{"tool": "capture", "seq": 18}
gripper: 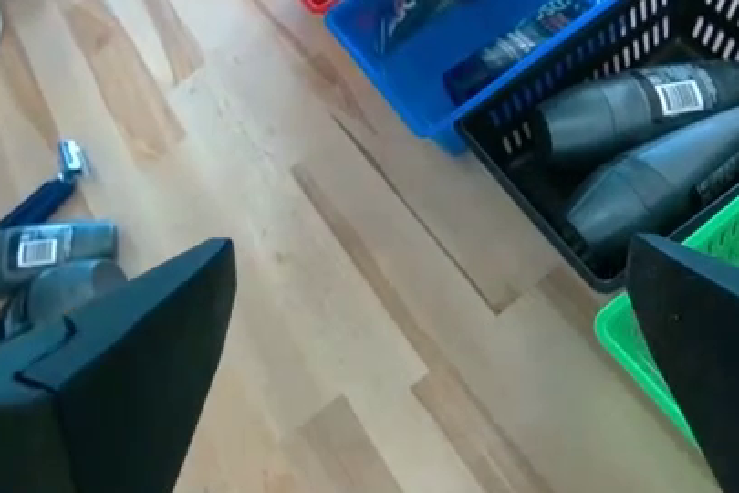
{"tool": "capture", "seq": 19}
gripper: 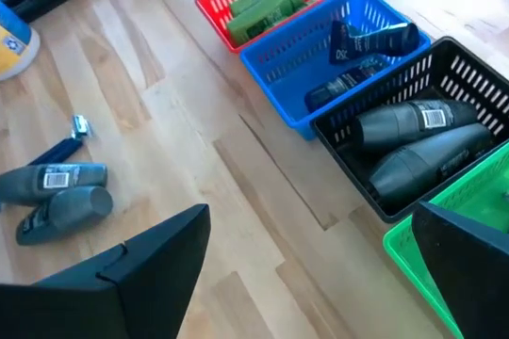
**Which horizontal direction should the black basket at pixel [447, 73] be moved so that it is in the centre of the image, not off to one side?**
Left.

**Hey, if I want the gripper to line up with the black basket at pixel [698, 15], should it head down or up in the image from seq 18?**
Up.

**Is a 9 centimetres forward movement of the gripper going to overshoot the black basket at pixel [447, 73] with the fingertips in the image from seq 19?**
No.

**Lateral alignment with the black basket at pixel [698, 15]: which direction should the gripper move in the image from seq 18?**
Right.

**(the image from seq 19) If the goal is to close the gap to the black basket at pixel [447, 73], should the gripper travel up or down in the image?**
Up.

